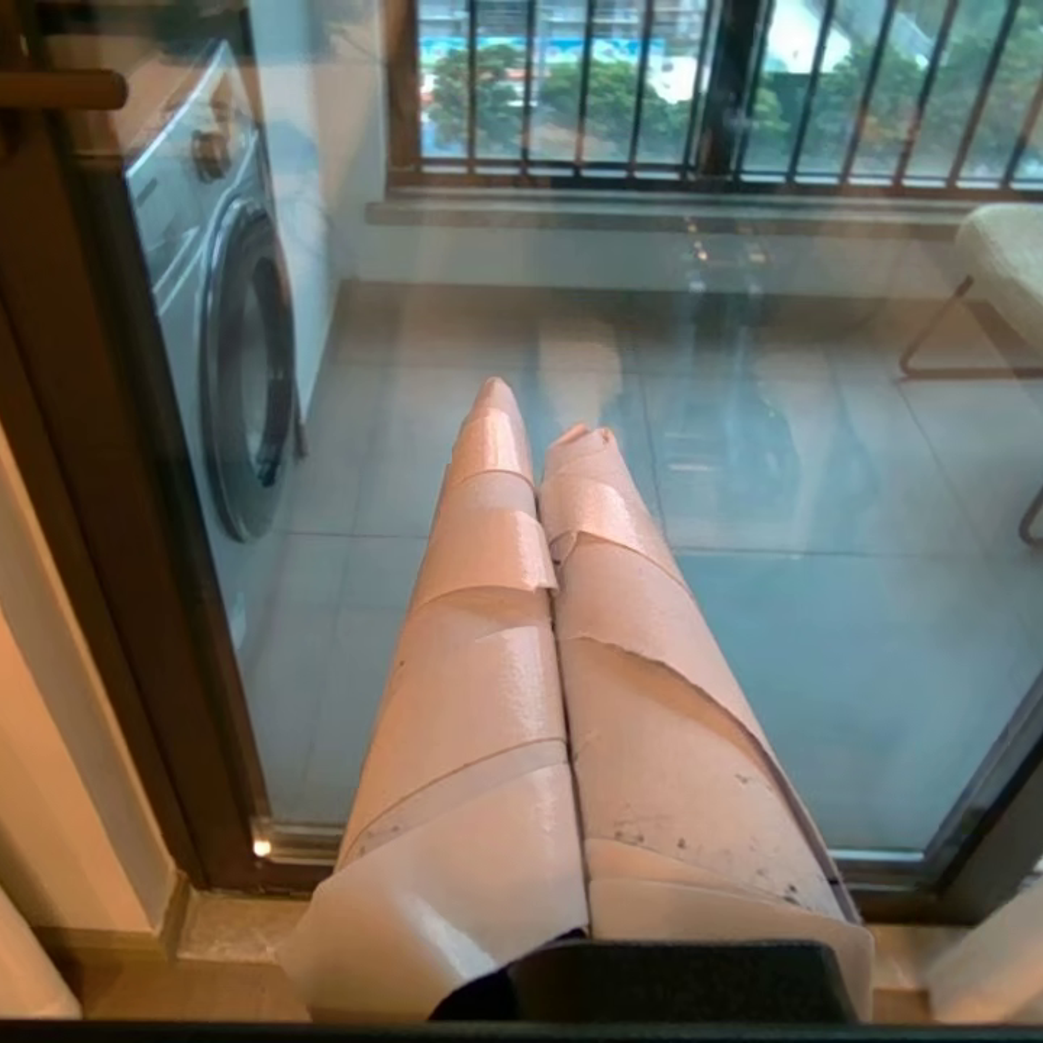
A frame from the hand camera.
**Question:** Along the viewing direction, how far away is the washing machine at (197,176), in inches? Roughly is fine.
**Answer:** Roughly 26 inches.

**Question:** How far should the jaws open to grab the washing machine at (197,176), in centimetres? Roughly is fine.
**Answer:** Roughly 10 centimetres.

